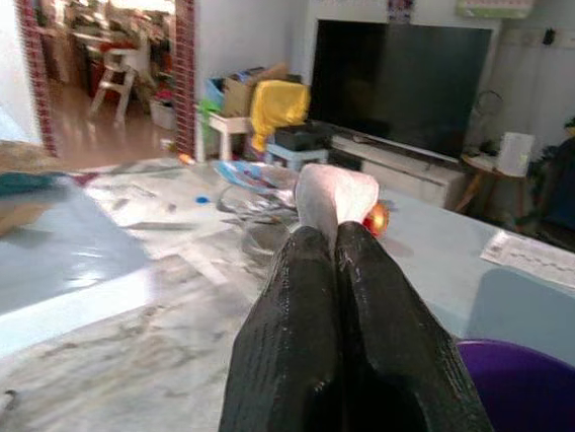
Q: quick q: the surface at (510,236) farther from cam than the surface at (107,263)?
A: Yes
Q: The surface at (98,394) closer than 50 centimeters to the lens?
A: No
Q: Does the surface at (85,222) or the surface at (147,420) sit farther from the camera?
A: The farther one is the surface at (147,420).
